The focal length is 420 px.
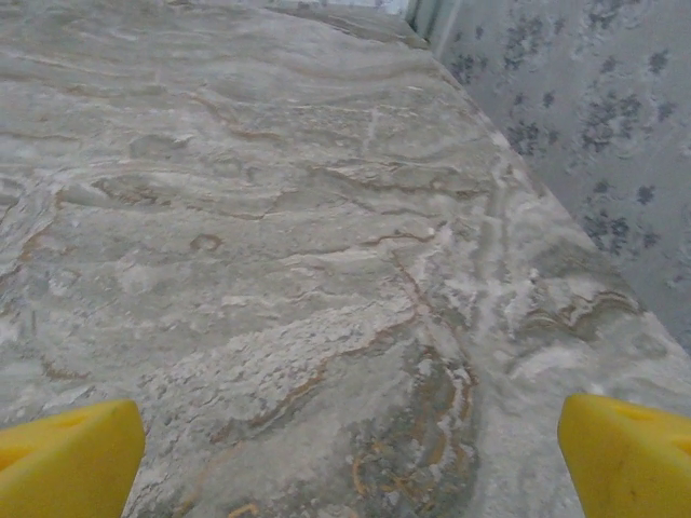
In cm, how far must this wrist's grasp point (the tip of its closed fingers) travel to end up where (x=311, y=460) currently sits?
7.7

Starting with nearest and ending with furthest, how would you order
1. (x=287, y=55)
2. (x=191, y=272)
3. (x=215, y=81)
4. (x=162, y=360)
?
(x=162, y=360)
(x=191, y=272)
(x=215, y=81)
(x=287, y=55)

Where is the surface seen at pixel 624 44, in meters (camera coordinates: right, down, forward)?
(0.195, -0.151, 0.294)

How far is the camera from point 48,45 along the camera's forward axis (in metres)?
0.280

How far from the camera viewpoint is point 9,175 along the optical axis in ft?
0.687

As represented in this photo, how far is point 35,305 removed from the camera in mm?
172

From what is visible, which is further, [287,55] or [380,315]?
[287,55]

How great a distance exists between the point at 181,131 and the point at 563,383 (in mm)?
252

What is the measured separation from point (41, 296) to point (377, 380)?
0.146 m

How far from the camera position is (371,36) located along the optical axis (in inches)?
15.29

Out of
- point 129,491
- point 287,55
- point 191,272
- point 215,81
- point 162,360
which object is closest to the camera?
point 129,491

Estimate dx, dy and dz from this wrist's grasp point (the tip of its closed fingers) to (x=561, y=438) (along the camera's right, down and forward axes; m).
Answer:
(0.048, 0.005, 0.001)

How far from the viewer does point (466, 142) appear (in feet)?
1.020

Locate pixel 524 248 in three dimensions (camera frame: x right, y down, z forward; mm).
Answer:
(107, -6, 253)

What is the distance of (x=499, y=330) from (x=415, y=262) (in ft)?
0.181

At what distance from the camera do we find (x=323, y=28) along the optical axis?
379 mm

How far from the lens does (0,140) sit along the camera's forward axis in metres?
0.221

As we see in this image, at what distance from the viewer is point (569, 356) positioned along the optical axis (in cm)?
21.1

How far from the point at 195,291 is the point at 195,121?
128 mm

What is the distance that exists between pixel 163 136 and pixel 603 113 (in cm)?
31.2

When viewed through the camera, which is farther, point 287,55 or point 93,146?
point 287,55

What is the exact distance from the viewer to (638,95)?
29.0 cm

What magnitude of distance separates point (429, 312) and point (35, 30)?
1.061 feet

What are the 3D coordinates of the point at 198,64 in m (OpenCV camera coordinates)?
(-0.108, -0.142, 0.303)

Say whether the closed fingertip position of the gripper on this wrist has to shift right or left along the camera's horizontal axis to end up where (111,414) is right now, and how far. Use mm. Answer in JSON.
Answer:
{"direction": "left", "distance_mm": 48}

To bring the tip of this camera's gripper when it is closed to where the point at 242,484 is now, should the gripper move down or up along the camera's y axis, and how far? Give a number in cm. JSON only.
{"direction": "down", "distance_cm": 4.4}

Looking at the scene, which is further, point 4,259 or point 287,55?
point 287,55
